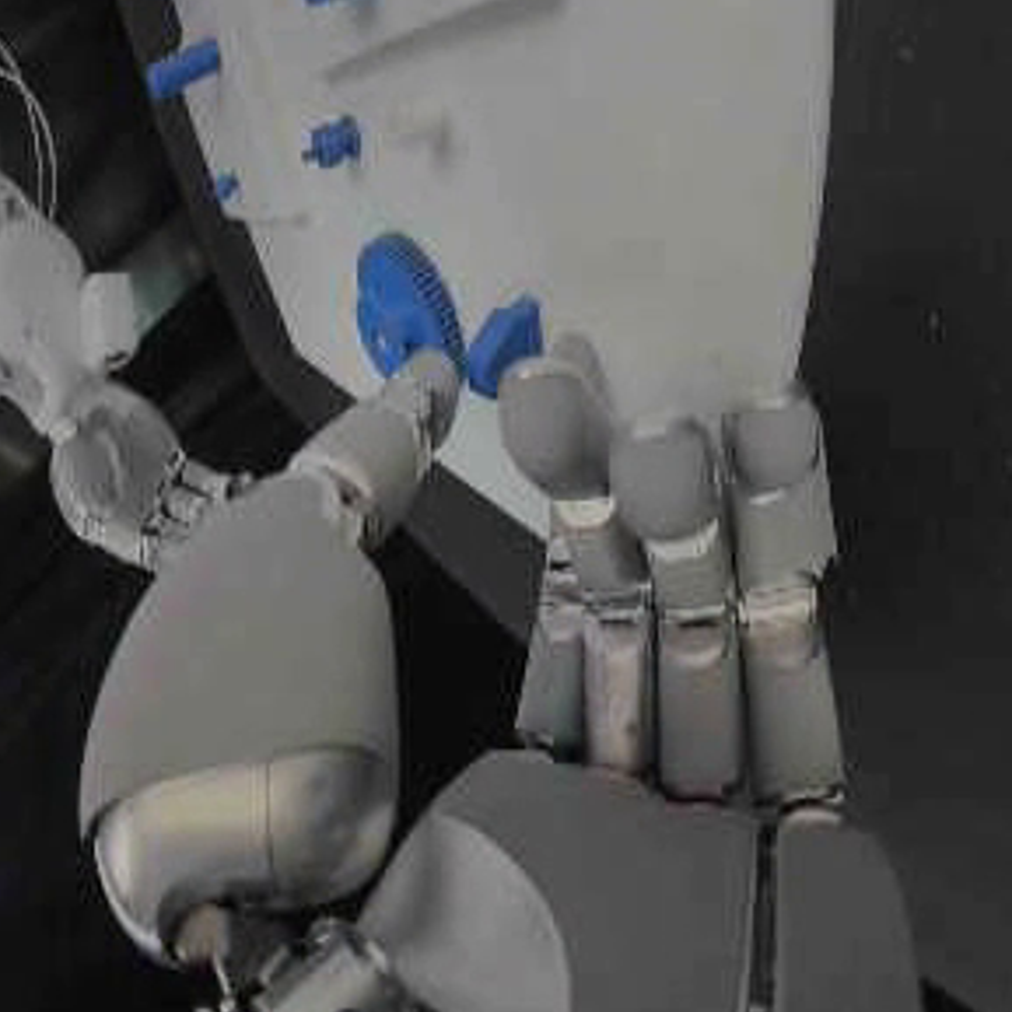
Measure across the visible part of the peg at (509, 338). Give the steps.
Actual size ~ 2.6 cm
Opposite edges: (471, 377), (538, 310)
Apparent size = sqrt((538 - 471)**2 + (377 - 310)**2) = 95 px
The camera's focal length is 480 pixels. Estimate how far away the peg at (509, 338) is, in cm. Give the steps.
Depth = focal length * actual size / apparent size = 480 * 2.6 / 95 = 13.1 cm
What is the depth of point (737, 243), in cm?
8.7
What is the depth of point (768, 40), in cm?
6.2
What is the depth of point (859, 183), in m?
0.064
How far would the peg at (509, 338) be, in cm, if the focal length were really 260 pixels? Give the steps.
Depth = focal length * actual size / apparent size = 260 * 2.6 / 95 = 7.1 cm
